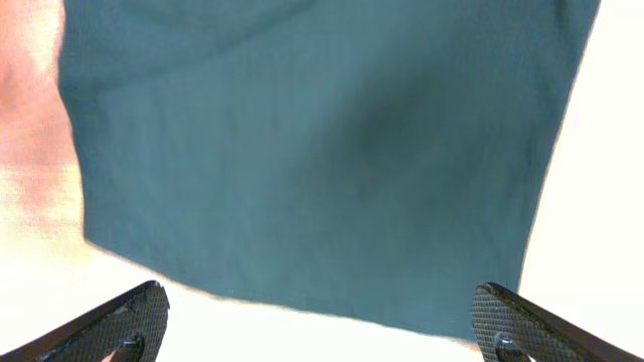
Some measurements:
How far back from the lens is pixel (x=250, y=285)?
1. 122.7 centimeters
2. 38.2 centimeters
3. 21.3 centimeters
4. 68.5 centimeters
2
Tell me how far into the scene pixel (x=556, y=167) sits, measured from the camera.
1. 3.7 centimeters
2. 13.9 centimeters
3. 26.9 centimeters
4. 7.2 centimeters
3
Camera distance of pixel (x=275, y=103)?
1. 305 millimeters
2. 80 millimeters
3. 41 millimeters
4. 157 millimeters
1
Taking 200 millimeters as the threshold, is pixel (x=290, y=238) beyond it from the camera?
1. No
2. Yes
2
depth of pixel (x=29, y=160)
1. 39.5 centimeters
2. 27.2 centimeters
1
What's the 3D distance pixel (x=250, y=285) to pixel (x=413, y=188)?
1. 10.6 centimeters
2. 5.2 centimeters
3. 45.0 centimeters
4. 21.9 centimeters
4
